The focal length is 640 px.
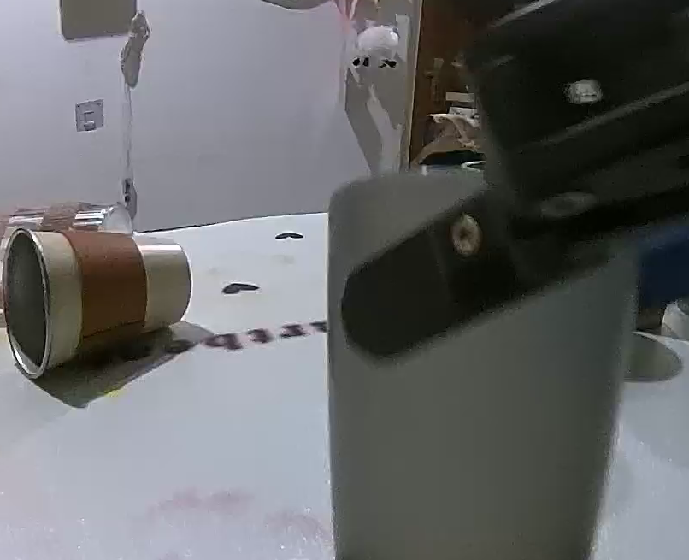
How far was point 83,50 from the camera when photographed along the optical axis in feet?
3.655

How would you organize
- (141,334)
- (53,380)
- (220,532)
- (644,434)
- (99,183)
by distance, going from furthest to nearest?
(99,183), (141,334), (53,380), (644,434), (220,532)

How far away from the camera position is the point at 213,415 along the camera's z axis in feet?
0.960

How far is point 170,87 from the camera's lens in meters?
1.191

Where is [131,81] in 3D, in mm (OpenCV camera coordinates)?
(-423, -399, 1164)

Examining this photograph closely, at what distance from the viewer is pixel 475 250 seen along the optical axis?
3.20 inches

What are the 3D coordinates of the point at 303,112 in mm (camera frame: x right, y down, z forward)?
(-93, -345, 1285)

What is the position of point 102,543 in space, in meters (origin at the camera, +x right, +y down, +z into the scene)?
(-0.090, 0.087, 0.203)

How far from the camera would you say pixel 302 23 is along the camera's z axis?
1.226 metres

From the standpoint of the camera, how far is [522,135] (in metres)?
0.064

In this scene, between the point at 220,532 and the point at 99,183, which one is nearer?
the point at 220,532

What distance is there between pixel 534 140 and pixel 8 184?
128.5 cm

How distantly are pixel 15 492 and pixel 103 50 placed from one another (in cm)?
109.7

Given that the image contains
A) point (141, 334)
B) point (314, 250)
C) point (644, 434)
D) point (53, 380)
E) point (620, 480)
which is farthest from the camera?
point (314, 250)

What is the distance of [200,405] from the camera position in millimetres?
302

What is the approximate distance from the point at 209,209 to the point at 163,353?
3.126 feet

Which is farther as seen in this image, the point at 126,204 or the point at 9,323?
the point at 126,204

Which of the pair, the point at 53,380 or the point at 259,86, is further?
the point at 259,86

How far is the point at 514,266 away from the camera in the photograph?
0.255ft

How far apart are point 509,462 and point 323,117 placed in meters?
1.245

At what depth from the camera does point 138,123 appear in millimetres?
1192

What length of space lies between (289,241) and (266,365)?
28.0cm

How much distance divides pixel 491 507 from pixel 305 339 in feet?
0.886
